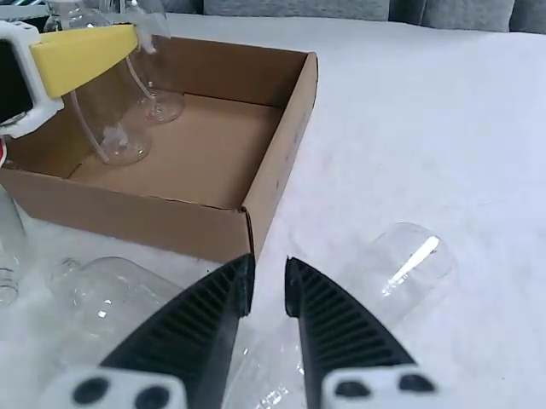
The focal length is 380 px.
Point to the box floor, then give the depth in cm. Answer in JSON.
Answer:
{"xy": [206, 157], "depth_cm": 28.7}

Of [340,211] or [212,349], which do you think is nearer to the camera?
[212,349]

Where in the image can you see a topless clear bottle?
(409, 265)

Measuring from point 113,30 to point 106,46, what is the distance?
1.2 cm

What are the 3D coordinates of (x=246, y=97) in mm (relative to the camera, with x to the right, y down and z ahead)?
(-29, -89, 320)

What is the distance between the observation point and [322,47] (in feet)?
1.27

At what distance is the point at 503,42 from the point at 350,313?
0.40 meters

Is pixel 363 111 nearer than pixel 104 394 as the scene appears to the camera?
No

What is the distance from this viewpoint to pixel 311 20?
0.42 meters

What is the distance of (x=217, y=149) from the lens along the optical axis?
292 mm

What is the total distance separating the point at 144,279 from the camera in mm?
217

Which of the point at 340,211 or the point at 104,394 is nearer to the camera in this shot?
the point at 104,394

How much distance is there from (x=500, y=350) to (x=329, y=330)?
5.66 inches

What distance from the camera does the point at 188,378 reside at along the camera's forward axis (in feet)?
0.26

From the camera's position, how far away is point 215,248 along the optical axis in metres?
0.22

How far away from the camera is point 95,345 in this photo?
19.7 cm

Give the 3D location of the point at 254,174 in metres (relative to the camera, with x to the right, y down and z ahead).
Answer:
(-0.019, -0.022, 0.274)

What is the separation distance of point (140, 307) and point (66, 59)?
0.13 metres

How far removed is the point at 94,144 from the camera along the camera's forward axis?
0.29 m
